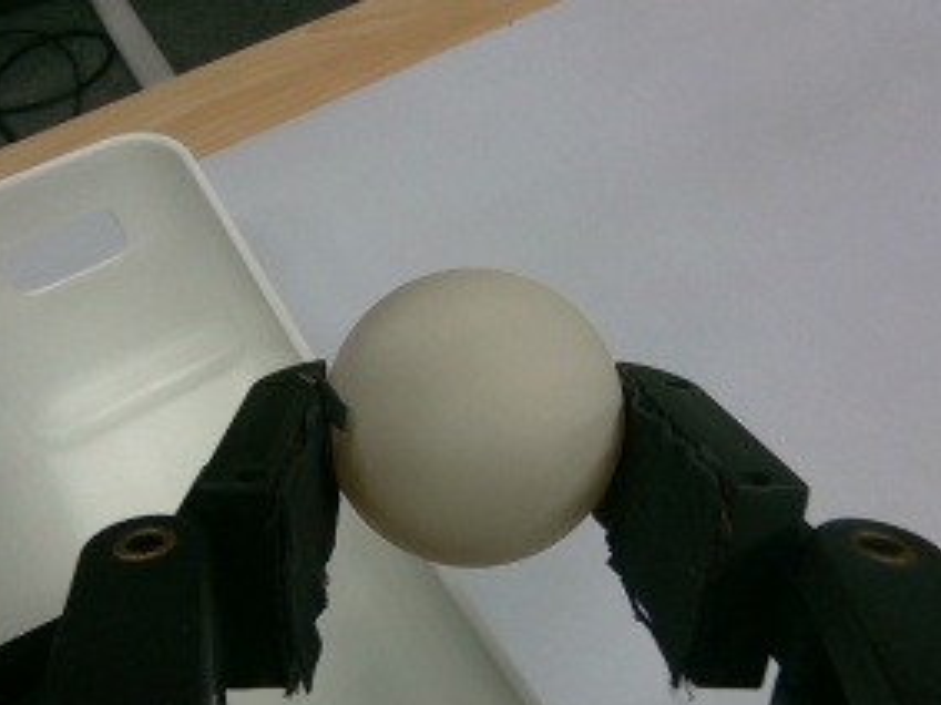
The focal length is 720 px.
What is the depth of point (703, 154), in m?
0.34
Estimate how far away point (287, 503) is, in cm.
7.6
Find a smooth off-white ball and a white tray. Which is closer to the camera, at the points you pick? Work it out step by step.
Smooth off-white ball: pixel (473, 374), depth ~ 8.7 cm
White tray: pixel (81, 320), depth ~ 26.5 cm
Comparison: 8.7 < 26.5
Answer: smooth off-white ball
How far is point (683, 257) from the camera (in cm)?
31.1
